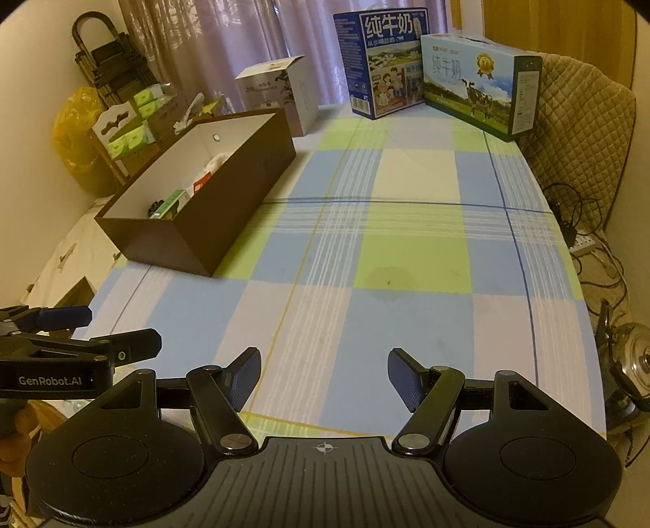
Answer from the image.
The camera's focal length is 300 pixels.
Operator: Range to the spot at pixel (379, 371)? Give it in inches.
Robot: Its depth is about 11.5 inches.
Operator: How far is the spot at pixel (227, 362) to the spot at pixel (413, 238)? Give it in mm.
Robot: Estimated: 289 millimetres.
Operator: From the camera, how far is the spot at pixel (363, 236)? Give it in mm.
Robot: It's roughly 421 millimetres from the lens.
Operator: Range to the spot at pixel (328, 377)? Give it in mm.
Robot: Maybe 299 millimetres.
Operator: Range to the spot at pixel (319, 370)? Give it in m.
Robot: 0.306 metres, roughly.
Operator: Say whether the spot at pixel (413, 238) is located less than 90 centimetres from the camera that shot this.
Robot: Yes.
